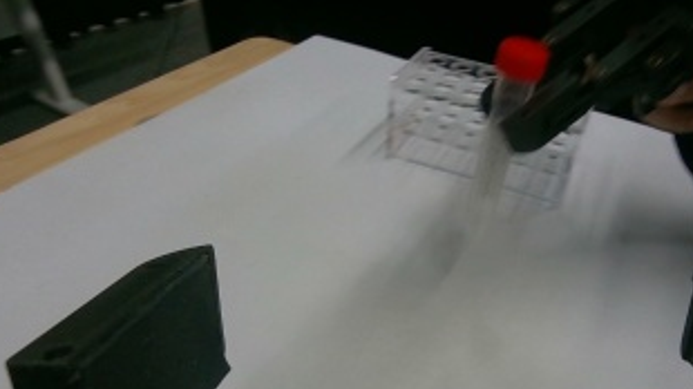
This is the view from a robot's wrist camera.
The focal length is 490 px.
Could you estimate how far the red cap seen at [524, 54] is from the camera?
about 7.9in

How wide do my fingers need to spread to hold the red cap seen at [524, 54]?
about 0.9in

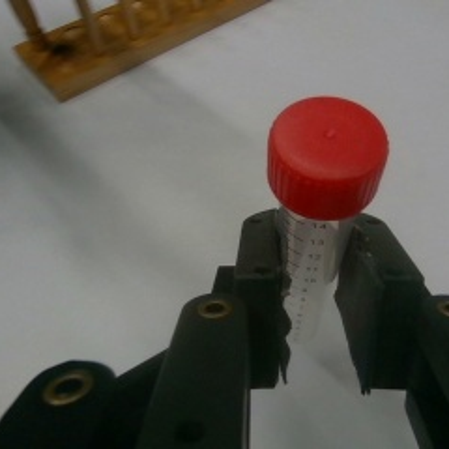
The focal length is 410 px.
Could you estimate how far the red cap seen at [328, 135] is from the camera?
about 2.7in

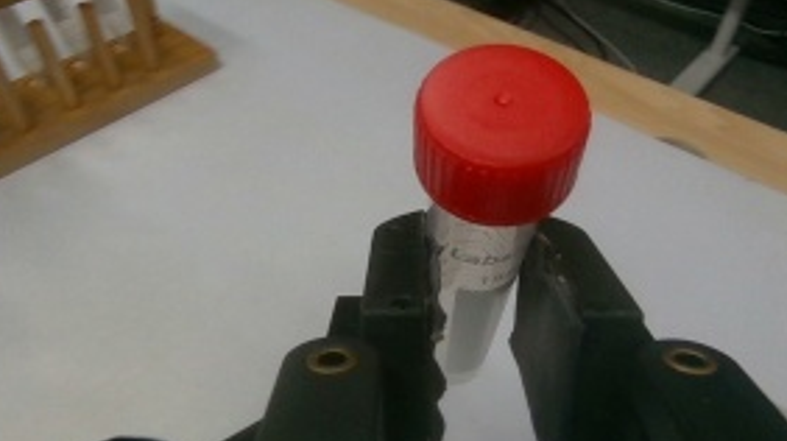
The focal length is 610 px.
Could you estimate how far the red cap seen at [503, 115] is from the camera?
about 2.9in

